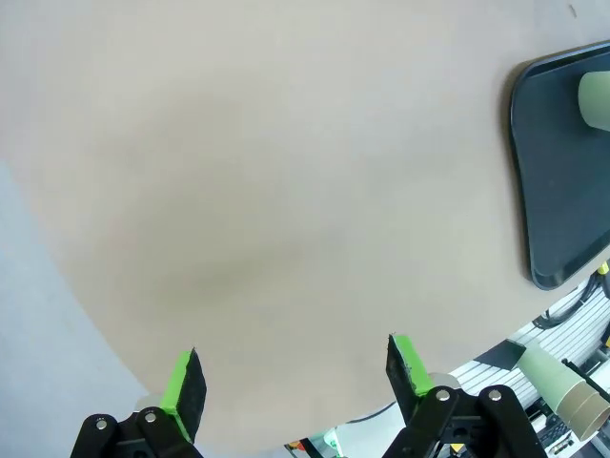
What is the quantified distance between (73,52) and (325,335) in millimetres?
333

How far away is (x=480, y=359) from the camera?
1.820 ft

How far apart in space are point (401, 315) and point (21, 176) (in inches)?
14.86

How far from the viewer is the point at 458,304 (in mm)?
333

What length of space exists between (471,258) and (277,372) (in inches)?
8.84

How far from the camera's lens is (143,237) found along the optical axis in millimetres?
260

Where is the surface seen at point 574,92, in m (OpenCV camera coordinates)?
(0.299, -0.154, 0.273)

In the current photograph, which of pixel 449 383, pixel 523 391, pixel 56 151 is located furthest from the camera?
pixel 523 391

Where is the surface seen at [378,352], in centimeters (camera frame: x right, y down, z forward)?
(7.8, 12.4, 33.5)

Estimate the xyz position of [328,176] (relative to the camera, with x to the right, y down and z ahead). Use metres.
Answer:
(0.020, -0.043, 0.269)

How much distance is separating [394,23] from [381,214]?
160 millimetres

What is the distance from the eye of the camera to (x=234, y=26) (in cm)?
22.0

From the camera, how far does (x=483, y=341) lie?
356mm

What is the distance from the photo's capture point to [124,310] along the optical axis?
27.8cm

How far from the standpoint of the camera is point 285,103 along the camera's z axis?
0.24 m

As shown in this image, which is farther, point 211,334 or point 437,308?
point 437,308

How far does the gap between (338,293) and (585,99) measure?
0.35 meters

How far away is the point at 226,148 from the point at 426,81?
171mm

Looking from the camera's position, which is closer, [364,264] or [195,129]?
[195,129]

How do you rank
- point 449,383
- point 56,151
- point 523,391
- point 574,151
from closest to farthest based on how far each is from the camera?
point 449,383
point 56,151
point 574,151
point 523,391

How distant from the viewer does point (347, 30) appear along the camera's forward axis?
23.2 cm

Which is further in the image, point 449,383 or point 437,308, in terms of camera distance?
point 437,308

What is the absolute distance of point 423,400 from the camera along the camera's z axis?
94mm
